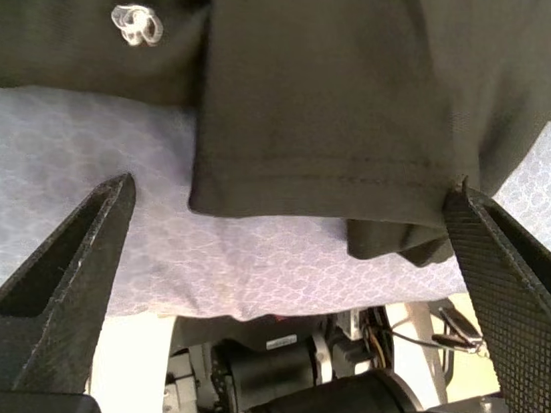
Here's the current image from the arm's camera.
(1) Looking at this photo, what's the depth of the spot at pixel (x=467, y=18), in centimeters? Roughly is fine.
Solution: 14
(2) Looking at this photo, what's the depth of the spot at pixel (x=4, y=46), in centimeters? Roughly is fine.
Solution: 10
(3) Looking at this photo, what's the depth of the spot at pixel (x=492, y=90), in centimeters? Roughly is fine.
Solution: 16
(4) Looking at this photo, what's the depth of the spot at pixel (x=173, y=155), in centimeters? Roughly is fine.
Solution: 14
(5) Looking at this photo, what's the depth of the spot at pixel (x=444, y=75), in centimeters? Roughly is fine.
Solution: 14
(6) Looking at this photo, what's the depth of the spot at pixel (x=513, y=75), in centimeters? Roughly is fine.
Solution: 16
